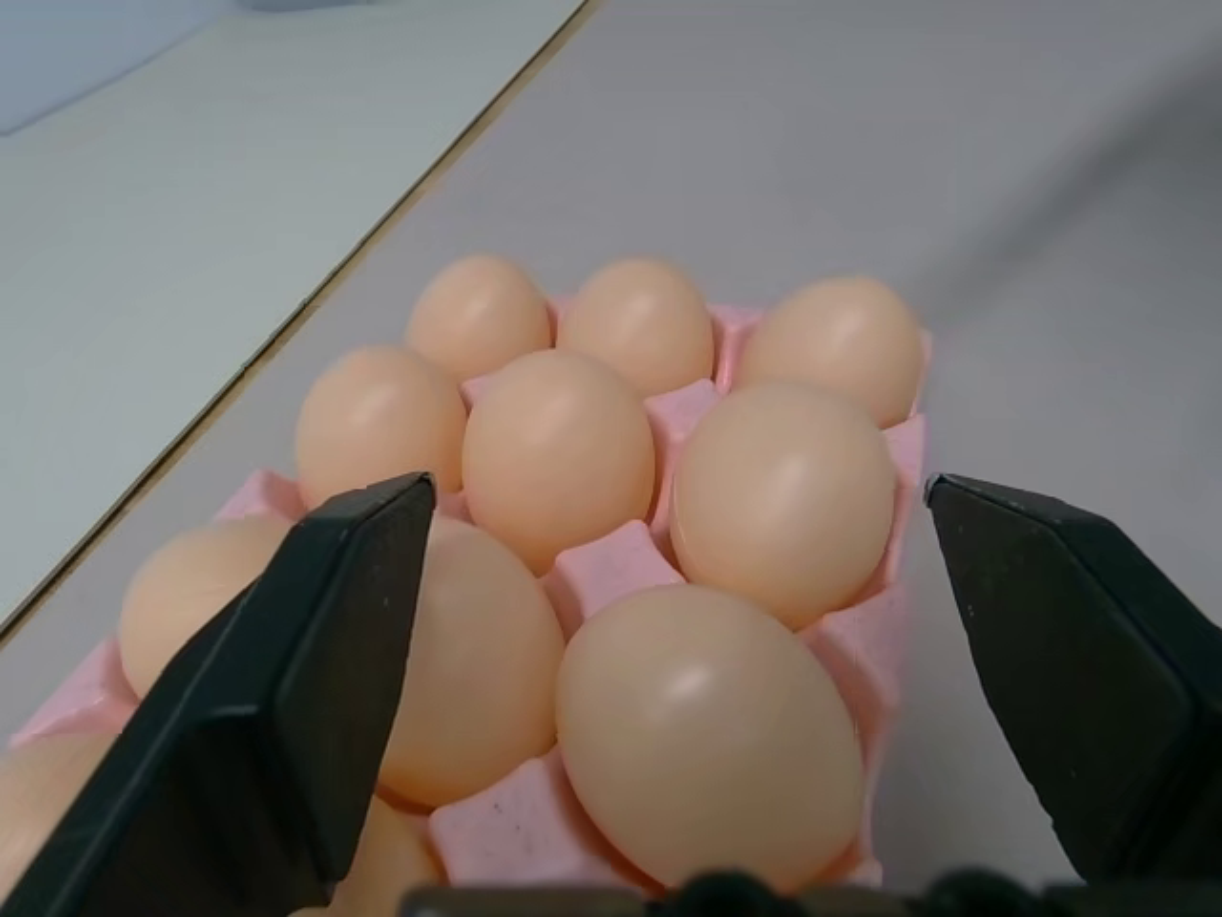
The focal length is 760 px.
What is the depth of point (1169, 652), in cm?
6.2
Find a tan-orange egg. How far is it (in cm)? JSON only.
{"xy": [783, 497], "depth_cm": 11.6}
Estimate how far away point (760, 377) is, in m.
0.156
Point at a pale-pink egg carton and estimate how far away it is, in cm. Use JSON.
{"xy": [524, 831], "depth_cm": 9.7}
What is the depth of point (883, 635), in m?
0.112
